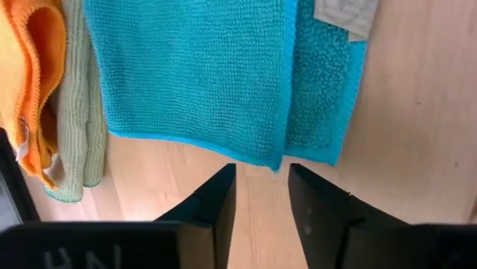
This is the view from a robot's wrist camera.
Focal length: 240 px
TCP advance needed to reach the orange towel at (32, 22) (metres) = 0.056
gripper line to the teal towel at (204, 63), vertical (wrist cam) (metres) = 0.048 up
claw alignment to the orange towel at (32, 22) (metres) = 0.131 left; 0.071 up
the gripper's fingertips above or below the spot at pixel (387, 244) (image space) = above
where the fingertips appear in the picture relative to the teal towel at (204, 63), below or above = below
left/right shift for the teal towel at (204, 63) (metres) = 0.028 left
